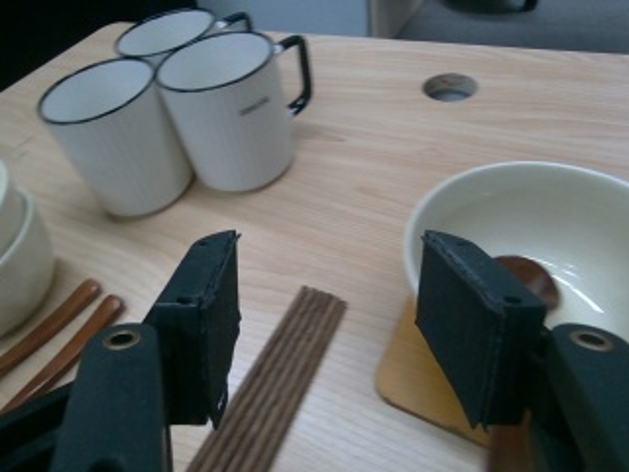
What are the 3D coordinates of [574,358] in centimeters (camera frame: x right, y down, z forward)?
(3.8, 1.8, 6.4)

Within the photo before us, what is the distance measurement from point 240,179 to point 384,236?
0.118 meters

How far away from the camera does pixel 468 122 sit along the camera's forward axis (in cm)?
36.4

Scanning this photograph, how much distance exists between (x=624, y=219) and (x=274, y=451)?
203 millimetres

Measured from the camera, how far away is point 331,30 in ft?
5.298

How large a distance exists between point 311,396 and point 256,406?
0.030m

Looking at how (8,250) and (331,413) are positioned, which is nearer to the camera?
(331,413)

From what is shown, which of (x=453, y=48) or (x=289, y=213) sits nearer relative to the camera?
(x=289, y=213)

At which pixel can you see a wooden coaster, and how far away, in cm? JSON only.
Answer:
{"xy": [409, 380], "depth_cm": 22.3}

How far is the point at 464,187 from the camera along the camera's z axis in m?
0.226

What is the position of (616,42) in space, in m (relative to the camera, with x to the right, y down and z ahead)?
(1.000, -0.643, 1.458)

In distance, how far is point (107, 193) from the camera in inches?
12.45

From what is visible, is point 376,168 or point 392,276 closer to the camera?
point 392,276

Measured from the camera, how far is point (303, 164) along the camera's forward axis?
35.8cm

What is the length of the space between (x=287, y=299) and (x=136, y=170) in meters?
0.148

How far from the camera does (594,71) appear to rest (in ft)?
1.272

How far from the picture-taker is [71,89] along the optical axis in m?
0.318

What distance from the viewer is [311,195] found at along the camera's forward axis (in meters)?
0.331
